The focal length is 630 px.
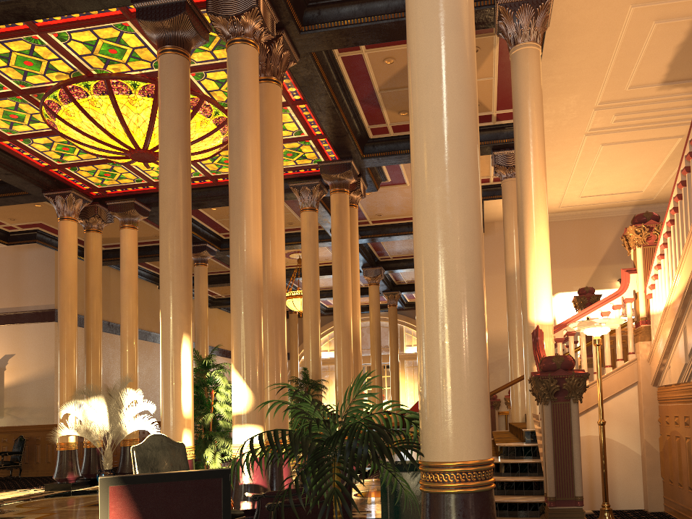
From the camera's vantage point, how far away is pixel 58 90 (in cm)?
1005

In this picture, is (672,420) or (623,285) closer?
(672,420)

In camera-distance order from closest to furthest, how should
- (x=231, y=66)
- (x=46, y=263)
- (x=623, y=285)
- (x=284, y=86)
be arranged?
(x=623, y=285) < (x=231, y=66) < (x=284, y=86) < (x=46, y=263)

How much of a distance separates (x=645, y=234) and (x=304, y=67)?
198 inches

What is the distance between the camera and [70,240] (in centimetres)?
1323

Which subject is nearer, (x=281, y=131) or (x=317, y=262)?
(x=281, y=131)

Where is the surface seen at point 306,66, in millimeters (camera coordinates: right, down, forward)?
(-551, -2539, 9146)

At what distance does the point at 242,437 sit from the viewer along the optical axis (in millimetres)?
6531

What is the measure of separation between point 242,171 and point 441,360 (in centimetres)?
482

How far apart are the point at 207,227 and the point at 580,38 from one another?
10349 millimetres

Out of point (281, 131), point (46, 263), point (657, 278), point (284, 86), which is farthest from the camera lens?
point (46, 263)

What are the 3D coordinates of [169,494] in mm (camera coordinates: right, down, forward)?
(-895, 1193, 3121)

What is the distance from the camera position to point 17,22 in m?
8.22

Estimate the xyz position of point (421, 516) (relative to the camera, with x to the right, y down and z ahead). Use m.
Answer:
(0.38, 1.23, 2.86)

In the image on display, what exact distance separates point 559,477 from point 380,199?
1077cm

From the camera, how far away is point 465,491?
108 inches

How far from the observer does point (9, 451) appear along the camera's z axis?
16391 millimetres

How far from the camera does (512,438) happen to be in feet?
25.9

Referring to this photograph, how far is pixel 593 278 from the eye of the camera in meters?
16.2

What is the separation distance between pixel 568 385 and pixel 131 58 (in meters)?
7.53

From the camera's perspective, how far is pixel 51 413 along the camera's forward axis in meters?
16.4

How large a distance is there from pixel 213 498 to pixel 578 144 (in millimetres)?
11422

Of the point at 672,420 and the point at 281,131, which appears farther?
the point at 281,131
